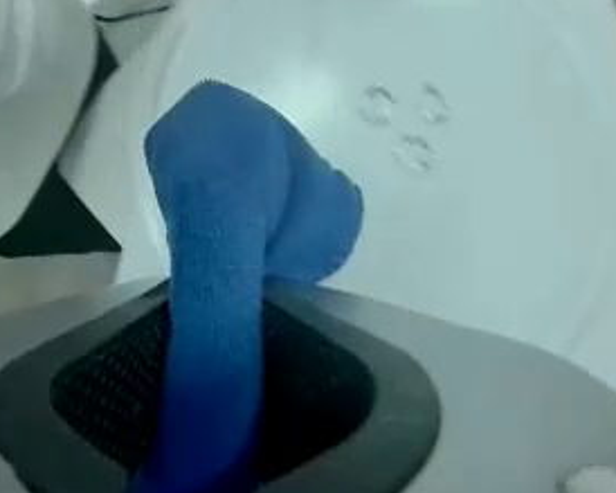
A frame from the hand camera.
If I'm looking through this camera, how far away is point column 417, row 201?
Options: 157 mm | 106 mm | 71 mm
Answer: 157 mm
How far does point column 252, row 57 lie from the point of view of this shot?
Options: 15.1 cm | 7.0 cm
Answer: 15.1 cm
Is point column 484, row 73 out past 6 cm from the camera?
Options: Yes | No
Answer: Yes
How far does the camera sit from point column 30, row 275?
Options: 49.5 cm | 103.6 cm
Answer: 103.6 cm
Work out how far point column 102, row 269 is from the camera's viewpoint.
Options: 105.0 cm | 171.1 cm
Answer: 105.0 cm
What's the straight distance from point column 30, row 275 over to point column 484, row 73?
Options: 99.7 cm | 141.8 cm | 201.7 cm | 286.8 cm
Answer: 141.8 cm
